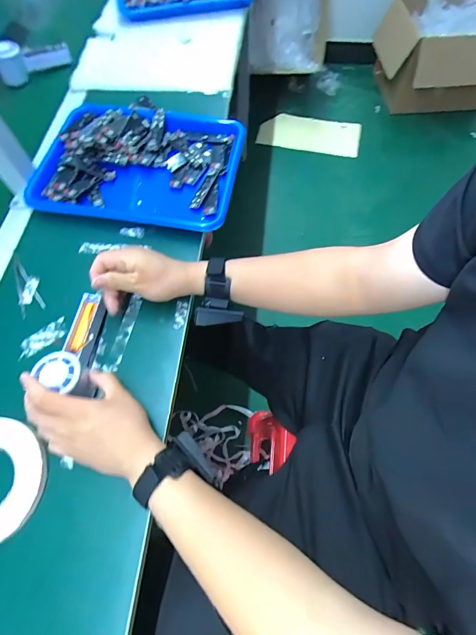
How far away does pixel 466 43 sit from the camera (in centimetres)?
133.9

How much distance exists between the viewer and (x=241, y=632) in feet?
0.875

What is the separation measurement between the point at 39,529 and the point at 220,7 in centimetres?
105.7

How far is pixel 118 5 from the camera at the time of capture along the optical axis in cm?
77.9

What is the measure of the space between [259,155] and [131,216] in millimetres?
1262

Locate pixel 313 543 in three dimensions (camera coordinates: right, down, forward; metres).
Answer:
(0.086, 0.258, 0.380)

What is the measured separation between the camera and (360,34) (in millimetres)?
1693

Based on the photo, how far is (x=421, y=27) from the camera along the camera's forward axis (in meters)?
1.579

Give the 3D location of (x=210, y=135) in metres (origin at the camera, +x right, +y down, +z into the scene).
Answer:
(-0.051, -0.332, 0.606)

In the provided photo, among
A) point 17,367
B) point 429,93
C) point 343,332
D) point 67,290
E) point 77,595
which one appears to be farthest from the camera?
point 429,93

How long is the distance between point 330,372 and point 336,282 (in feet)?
0.584

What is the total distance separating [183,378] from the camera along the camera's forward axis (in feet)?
3.831

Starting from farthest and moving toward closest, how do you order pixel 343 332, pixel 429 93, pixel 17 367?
pixel 429 93 > pixel 343 332 > pixel 17 367

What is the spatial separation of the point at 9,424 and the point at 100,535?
0.565ft

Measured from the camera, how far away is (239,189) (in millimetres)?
1574

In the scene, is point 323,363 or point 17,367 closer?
point 17,367

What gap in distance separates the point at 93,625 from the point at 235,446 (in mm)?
731

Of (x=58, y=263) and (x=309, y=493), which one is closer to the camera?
(x=309, y=493)

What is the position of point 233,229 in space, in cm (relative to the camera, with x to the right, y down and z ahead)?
(-2.1, -41.3, 157.3)

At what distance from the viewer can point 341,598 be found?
0.887 feet

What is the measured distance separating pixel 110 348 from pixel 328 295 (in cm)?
30.0

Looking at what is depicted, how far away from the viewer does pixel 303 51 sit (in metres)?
1.519

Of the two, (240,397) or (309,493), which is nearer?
(309,493)
